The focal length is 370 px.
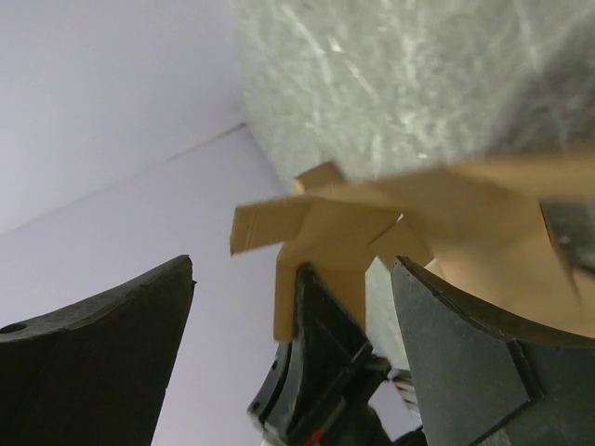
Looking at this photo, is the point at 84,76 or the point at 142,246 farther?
the point at 142,246

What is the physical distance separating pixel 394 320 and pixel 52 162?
739 millimetres

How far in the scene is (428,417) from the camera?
0.108 metres

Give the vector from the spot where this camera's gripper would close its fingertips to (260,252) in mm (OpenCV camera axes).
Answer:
(-98, 56, 716)

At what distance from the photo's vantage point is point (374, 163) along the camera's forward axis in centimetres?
44.6

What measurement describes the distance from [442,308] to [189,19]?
27.52 inches

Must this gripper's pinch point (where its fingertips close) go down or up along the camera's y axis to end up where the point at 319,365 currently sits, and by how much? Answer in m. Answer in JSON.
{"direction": "down", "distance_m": 0.088}

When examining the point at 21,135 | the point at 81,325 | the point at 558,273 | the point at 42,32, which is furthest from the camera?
the point at 21,135

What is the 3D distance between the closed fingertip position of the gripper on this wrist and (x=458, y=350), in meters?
0.077

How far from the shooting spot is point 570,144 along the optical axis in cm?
22.1

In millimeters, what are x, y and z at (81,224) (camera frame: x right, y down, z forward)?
(-526, 8, 853)

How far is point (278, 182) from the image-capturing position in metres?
0.927

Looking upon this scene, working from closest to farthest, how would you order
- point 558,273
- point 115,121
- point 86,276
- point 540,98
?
point 540,98, point 558,273, point 115,121, point 86,276

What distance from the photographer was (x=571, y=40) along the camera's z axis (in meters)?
0.195

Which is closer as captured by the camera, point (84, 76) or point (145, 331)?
point (145, 331)

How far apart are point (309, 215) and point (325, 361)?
0.110 metres

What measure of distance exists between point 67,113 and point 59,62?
0.367 ft

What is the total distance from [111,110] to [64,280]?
0.396 meters

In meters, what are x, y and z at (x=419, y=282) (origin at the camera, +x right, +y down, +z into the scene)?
(0.037, 0.020, 0.116)

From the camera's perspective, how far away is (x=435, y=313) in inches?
3.99

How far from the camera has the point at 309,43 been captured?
45.0 centimetres

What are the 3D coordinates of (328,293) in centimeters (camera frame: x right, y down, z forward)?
(1.9, 5.7, 29.1)

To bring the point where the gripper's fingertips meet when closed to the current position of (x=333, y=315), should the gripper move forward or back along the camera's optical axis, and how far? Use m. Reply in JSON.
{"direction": "forward", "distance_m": 0.138}

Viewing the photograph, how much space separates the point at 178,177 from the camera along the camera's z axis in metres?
0.916

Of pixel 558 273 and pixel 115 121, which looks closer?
pixel 558 273

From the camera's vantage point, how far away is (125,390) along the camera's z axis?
0.312ft

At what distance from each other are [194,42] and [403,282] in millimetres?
697
